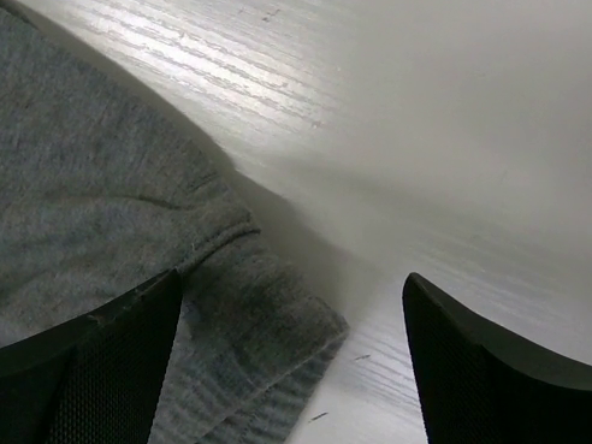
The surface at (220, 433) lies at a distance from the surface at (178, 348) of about 53 mm.
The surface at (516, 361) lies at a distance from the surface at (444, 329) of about 26 mm.
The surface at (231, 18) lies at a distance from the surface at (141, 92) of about 46 mm.
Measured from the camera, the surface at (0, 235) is 185 mm away.
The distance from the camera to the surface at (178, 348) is 174 mm.
